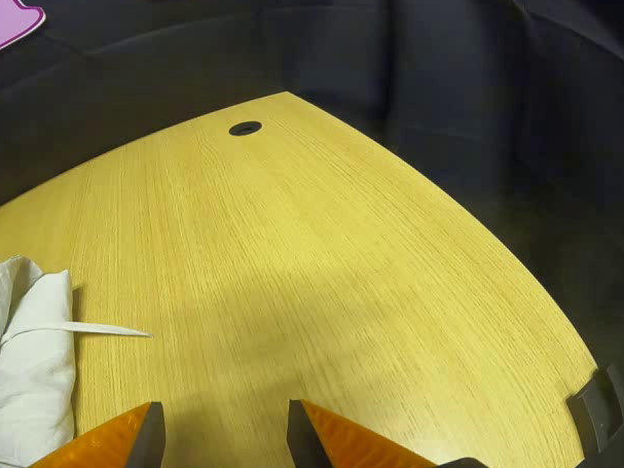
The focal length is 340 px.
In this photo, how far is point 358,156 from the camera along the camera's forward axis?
0.425 metres

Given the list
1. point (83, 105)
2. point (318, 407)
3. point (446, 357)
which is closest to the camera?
point (318, 407)

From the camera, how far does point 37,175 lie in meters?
0.477

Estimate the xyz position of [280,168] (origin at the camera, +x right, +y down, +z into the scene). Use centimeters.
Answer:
(-3.9, -9.8, 42.4)

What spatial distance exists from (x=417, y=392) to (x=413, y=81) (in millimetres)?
565

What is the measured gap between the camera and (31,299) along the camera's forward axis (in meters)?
0.244

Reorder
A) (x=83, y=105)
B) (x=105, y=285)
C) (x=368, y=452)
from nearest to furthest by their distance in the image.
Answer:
1. (x=368, y=452)
2. (x=105, y=285)
3. (x=83, y=105)

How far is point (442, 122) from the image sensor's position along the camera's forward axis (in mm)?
563

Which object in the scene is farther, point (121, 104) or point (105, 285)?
point (121, 104)

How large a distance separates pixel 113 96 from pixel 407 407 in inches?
25.69

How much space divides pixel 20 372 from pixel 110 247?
0.696 feet

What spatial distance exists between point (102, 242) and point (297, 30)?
1.841 ft

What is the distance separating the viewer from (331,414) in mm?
126

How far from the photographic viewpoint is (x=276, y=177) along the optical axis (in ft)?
1.346

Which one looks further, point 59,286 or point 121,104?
point 121,104

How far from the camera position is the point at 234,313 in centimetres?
26.2

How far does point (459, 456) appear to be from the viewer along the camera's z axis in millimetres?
153

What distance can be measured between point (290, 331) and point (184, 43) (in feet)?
1.839

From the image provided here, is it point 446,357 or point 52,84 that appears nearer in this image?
point 446,357

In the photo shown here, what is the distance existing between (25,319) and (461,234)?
44.9cm

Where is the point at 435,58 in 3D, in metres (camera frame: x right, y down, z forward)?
(0.243, -0.348, 0.475)

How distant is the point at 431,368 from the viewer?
20.7 centimetres

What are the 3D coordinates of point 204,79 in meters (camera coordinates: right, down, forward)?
(-0.182, -0.343, 0.546)
